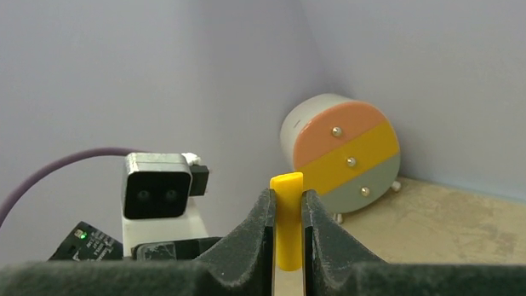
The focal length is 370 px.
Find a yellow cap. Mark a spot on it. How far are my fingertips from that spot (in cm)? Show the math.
Where the fingertips would meet: pixel (289, 197), depth ≈ 15.0 cm
Yellow cap: pixel (288, 183), depth ≈ 13.8 cm
Forward = object depth − fingertip depth = 13.8 − 15.0 = -1.2 cm
Right of the fingertips ≈ -0.1 cm
Down from the fingertips ≈ -0.6 cm
Distance = √(forward² + right² + down²) = √((-1.2)² + (-0.1)² + (-0.6)²) = 1.3 cm
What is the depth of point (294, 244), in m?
0.141
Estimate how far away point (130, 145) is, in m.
0.716
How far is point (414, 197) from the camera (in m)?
0.812
